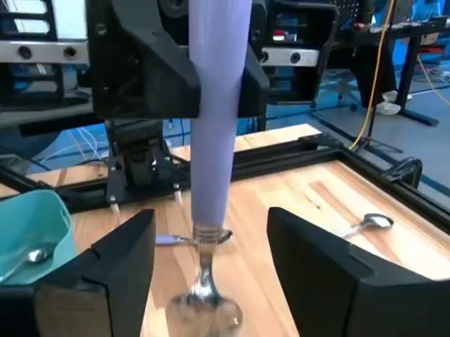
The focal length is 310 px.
The lavender-handled metal spoon at x=165, y=240 is positioned to the gripper's left.
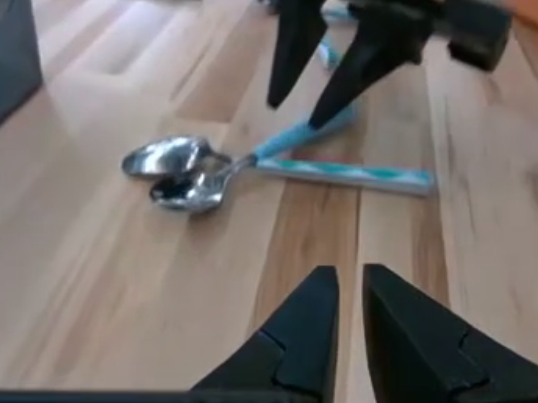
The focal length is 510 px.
The thin handle at x=410, y=181 is positioned to the gripper's right.
